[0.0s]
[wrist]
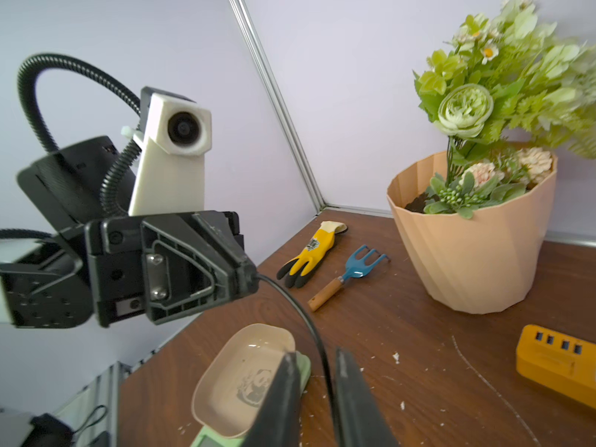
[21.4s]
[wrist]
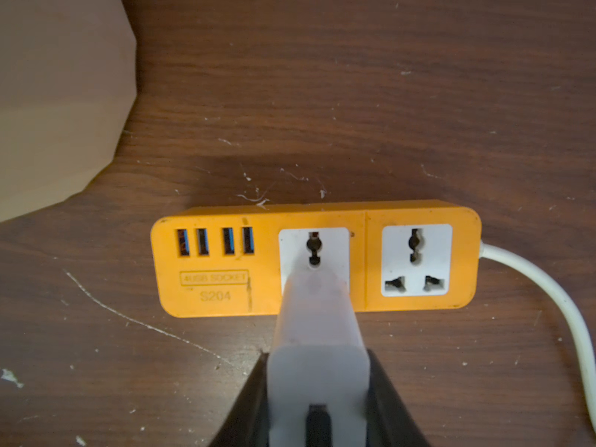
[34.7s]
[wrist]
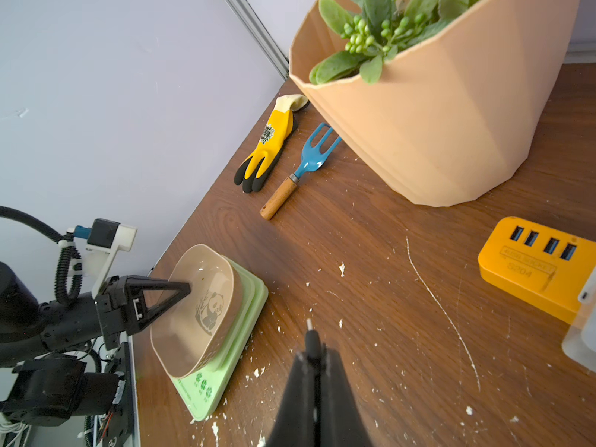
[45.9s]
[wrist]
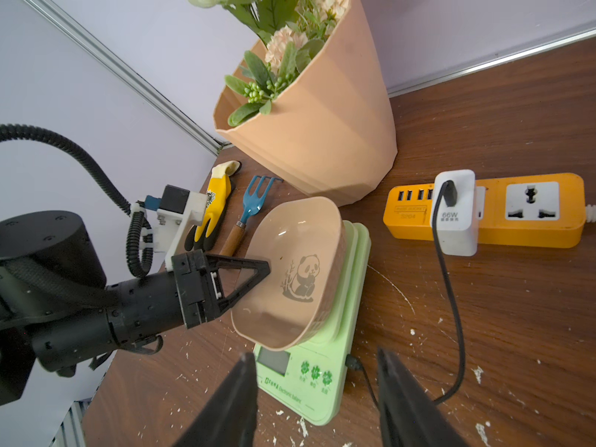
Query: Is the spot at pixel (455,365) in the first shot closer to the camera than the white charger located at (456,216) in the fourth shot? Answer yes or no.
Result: no
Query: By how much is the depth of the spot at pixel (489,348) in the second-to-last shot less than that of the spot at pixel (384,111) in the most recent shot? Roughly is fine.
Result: 11 cm
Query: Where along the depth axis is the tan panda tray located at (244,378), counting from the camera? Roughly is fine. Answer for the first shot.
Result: 41 cm
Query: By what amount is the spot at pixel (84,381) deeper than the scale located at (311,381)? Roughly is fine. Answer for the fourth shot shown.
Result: 42 cm
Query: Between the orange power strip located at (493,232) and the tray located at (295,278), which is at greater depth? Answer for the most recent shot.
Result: the tray
